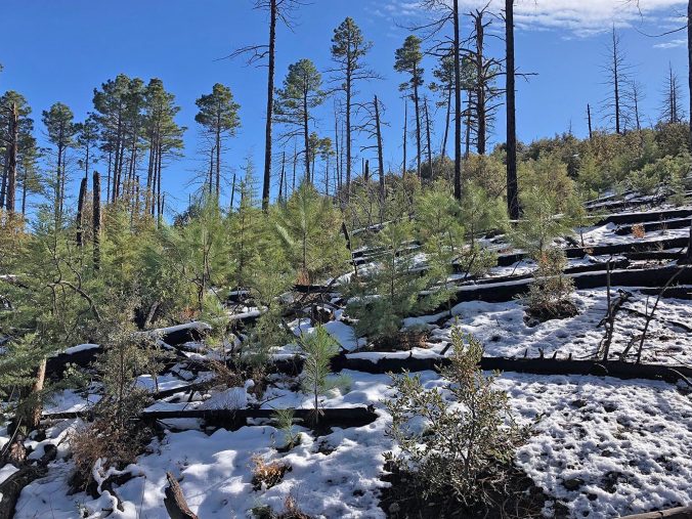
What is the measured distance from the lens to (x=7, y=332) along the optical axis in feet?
18.9

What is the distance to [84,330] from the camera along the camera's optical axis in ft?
17.1

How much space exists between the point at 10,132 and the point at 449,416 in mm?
23034

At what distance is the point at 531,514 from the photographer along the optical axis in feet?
8.64

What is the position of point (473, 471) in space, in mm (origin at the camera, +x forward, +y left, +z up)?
(2824, -849, -1409)

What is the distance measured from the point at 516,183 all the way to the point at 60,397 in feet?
38.1

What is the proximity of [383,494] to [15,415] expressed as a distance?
3.66 m

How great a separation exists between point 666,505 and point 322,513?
212 centimetres

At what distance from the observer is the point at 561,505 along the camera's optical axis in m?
2.65

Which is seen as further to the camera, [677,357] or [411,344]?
[411,344]

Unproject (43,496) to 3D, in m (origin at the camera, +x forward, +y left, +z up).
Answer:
(3.59, 2.50, -1.96)

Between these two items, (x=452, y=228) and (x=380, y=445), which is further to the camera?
(x=452, y=228)

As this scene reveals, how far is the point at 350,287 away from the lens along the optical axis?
220 inches

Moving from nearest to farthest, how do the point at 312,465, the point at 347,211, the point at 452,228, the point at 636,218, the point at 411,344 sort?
1. the point at 312,465
2. the point at 411,344
3. the point at 452,228
4. the point at 636,218
5. the point at 347,211

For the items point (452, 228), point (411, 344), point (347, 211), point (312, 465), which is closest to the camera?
point (312, 465)

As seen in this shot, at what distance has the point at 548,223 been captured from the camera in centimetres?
614

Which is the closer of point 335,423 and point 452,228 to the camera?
point 335,423

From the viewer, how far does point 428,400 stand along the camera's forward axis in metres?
2.89

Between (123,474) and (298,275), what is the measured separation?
359 centimetres

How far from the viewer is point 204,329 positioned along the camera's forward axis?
225 inches

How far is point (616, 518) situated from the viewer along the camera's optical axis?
2.37 m

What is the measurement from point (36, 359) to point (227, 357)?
1.81 m

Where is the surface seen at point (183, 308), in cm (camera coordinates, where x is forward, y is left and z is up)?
(689, 259, -78)
